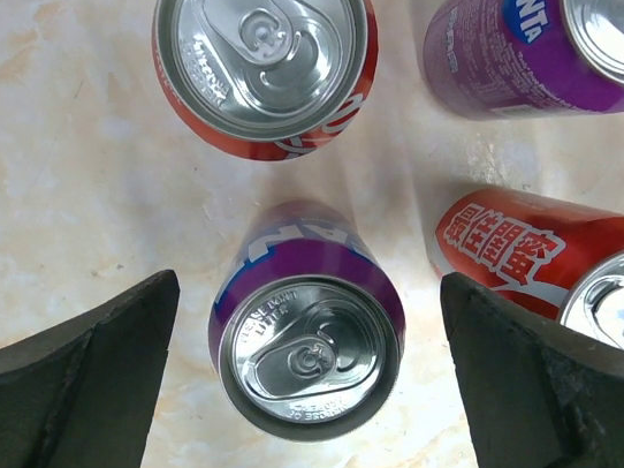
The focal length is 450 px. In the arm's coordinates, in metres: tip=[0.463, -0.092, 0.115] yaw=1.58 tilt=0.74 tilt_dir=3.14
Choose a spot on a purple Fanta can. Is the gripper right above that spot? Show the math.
Purple Fanta can: pixel (307, 317)
Where the gripper would land: (310, 284)
Offset right in the image ≈ -0.001 m
Offset up in the image ≈ -0.005 m
Image right, in the arm's axes = (cos(yaw), sin(yaw)) = (cos(1.58), sin(1.58)) = (-0.009, 1.000)
Image up, in the arm's axes = (-sin(yaw), cos(yaw)) = (-1.000, -0.009)
Move = offset right * image right + offset up * image up = -0.001 * (-0.009, 1.000) + (-0.005) * (-1.000, -0.009) = (0.005, -0.001) m
Target = tip + move = (0.463, -0.092) + (0.005, -0.001) = (0.468, -0.093) m
Distance to move = sqrt(0.005^2 + (-0.001)^2) = 0.005 m
Lined up (within 0.02 m)? 0.005 < 0.02, so yes
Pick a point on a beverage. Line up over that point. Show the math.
Beverage: pixel (267, 35)
Where the gripper would land: (310, 284)
Offset right in the image ≈ -0.010 m
Offset up in the image ≈ 0.072 m
Image right, in the arm's axes = (cos(yaw), sin(yaw)) = (cos(1.58), sin(1.58)) = (-0.009, 1.000)
Image up, in the arm's axes = (-sin(yaw), cos(yaw)) = (-1.000, -0.009)
Move = offset right * image right + offset up * image up = -0.010 * (-0.009, 1.000) + 0.072 * (-1.000, -0.009) = (-0.072, -0.011) m
Target = tip + move = (0.463, -0.092) + (-0.072, -0.011) = (0.391, -0.103) m
Distance to move = sqrt((-0.072)^2 + (-0.011)^2) = 0.073 m
Already lined up (within 0.02 m)? 0.073 >= 0.02, so no
